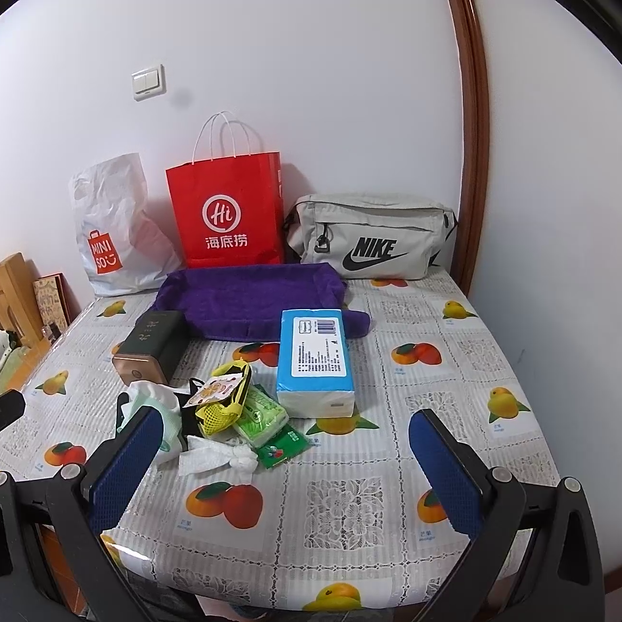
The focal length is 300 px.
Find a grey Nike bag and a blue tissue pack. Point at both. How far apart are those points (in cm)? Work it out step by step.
Grey Nike bag: at (369, 236), depth ≈ 57.4 cm
Blue tissue pack: at (316, 387), depth ≈ 32.0 cm
Offset in the image plane ≈ 28.8 cm
Depth offset = 57.4 - 32.0 = 25.4 cm
Total distance = √(offset in the image plane² + depth offset²) = √(28.8² + 25.4²) = 38.4 cm
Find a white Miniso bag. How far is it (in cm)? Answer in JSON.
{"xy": [127, 255], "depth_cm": 55.9}
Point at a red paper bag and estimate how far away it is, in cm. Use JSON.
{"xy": [228, 202], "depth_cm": 56.5}
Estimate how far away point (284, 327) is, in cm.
40.9
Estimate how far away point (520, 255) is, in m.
0.47
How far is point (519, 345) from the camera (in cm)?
50.2
